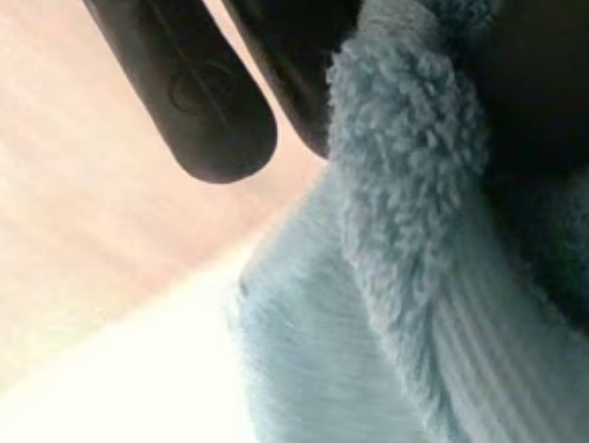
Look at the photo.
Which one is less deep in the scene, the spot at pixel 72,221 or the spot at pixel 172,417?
spot at pixel 172,417

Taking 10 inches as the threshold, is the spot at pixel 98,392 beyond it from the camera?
yes

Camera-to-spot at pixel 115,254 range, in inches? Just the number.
23.2

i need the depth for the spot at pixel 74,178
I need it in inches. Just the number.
22.6

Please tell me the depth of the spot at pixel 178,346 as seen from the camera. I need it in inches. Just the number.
21.2

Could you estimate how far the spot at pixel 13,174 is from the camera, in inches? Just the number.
22.1

